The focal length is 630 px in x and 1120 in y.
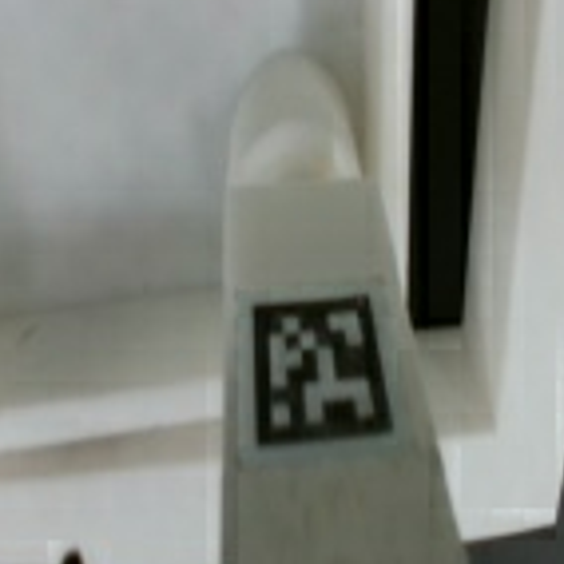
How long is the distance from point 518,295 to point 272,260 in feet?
0.229

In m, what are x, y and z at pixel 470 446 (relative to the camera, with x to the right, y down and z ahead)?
(0.049, 0.024, 0.162)

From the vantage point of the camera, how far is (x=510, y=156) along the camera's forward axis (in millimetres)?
147

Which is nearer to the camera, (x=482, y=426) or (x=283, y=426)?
(x=283, y=426)

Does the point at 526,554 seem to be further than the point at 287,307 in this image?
Yes

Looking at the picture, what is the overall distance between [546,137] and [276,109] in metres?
0.061

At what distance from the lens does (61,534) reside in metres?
0.162

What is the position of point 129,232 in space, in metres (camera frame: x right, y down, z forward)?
(-0.041, -0.007, 0.170)

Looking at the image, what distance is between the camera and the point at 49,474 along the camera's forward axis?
0.158 m

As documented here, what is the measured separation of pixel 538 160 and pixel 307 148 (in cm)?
5.3

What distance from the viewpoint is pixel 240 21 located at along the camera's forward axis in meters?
0.156

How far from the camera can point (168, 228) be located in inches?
6.70

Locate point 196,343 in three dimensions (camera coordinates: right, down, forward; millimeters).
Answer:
(-22, 9, 163)

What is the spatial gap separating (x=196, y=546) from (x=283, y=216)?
0.069 m

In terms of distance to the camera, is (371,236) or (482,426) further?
(482,426)

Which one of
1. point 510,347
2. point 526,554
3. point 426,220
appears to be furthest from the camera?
point 526,554

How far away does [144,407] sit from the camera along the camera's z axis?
6.09 inches

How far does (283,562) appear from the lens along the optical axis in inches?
3.22

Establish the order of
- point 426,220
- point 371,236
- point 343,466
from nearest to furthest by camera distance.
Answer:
point 343,466, point 371,236, point 426,220

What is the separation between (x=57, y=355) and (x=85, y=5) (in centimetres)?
5.1

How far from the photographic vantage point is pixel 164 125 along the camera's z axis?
162 mm

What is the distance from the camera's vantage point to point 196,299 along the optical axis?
0.173m

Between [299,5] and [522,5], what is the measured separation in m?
0.053
